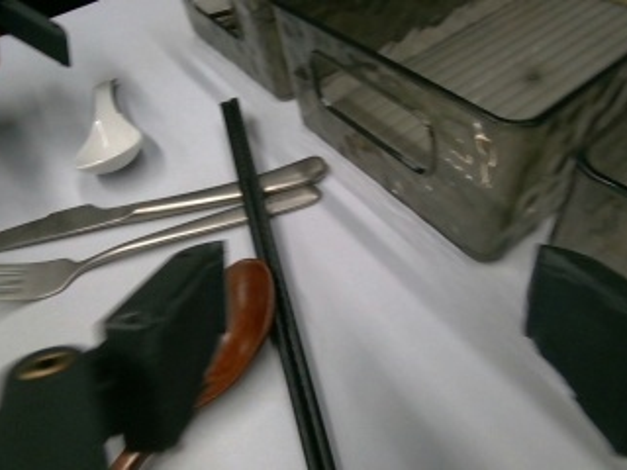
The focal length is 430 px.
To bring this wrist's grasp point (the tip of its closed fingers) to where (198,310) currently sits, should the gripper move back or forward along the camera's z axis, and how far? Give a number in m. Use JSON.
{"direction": "back", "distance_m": 0.034}

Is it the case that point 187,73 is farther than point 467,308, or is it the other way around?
point 187,73

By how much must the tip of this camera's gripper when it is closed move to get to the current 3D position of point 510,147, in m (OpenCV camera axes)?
(0.050, -0.035, 0.023)

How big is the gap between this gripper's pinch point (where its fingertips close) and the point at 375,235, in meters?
0.10

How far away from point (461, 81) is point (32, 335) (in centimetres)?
27.7

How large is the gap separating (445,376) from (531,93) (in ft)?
0.60

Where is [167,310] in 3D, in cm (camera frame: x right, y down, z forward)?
(-2.3, 1.2, 6.8)

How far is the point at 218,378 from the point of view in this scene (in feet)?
0.54

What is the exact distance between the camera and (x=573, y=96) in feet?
0.43

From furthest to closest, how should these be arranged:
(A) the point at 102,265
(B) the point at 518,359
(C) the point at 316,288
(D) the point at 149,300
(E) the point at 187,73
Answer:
(E) the point at 187,73, (A) the point at 102,265, (C) the point at 316,288, (B) the point at 518,359, (D) the point at 149,300

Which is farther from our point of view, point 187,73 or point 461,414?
point 187,73

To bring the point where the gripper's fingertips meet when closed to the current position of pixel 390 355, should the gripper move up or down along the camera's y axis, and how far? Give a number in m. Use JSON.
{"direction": "down", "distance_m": 0.041}

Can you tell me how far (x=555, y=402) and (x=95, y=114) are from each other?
309 mm

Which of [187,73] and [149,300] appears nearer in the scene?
[149,300]

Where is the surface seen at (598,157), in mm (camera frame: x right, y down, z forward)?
(111, -30, 160)

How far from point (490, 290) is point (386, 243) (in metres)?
0.05

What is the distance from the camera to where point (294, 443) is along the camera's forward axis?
0.509ft

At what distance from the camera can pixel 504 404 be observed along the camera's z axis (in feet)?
0.49

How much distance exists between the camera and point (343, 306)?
0.18 metres

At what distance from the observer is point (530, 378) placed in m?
0.15

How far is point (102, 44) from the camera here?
39.6cm

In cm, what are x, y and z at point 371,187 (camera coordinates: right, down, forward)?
(3.1, -2.5, 22.5)

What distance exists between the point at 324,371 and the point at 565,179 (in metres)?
0.13

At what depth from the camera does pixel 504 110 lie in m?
0.24

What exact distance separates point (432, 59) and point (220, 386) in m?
0.25

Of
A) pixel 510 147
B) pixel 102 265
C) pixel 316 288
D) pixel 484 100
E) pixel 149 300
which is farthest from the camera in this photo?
pixel 484 100

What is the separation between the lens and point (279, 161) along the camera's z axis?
252mm
